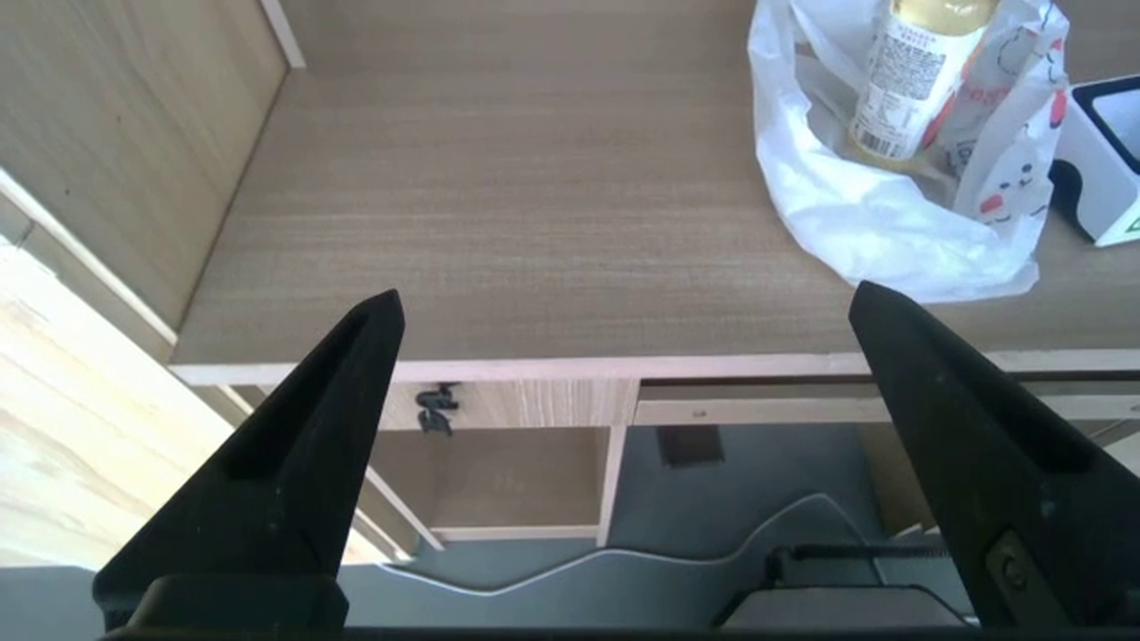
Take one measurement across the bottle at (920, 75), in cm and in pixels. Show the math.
Physical span ≈ 6.3 cm
Opposite edges: (872, 51), (953, 92)
Span in the image = √((953 − 872)² + (92 − 51)²) = 91 px
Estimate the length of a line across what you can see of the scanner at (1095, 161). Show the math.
Physical span ≈ 11.8 cm
Opposite edges: (1095, 84), (1095, 243)
Span in the image = 243 − 84 = 159 px
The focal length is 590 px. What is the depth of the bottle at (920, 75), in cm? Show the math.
Distance = focal length × physical span ÷ span in the image = 590 × 6.3 ÷ 91 = 40.8 cm
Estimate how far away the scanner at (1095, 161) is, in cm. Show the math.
Distance = focal length × physical span ÷ span in the image = 590 × 11.8 ÷ 159 = 43.8 cm
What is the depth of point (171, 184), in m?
0.38
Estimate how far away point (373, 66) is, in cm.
53.7
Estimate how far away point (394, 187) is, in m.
0.45
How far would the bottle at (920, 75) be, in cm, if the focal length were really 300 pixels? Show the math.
Distance = focal length × physical span ÷ span in the image = 300 × 6.3 ÷ 91 = 20.8 cm
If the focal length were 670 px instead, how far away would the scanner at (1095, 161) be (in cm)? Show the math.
Distance = focal length × physical span ÷ span in the image = 670 × 11.8 ÷ 159 = 49.7 cm
